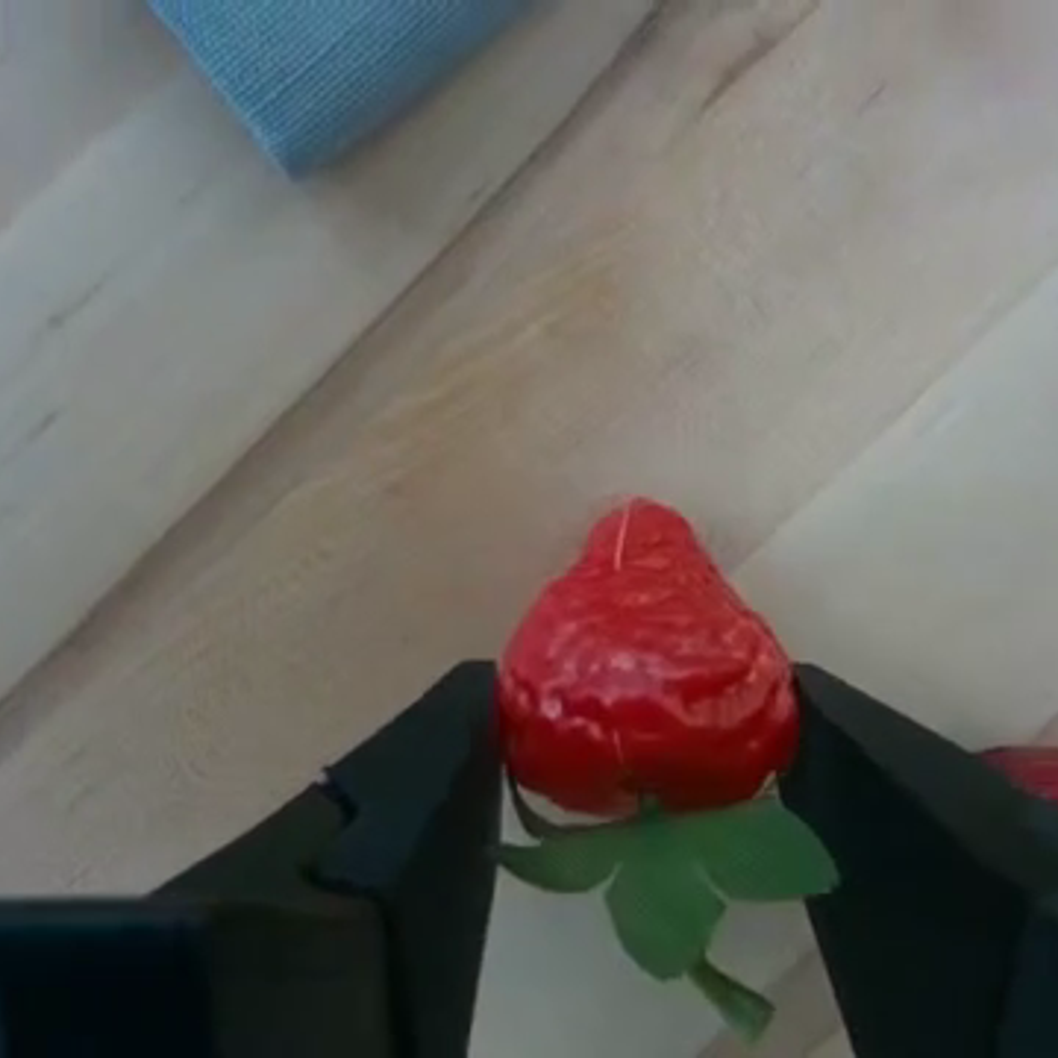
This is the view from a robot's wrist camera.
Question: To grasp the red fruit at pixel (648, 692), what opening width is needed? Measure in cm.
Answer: 2.9

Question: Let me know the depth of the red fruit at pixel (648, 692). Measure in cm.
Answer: 9.0

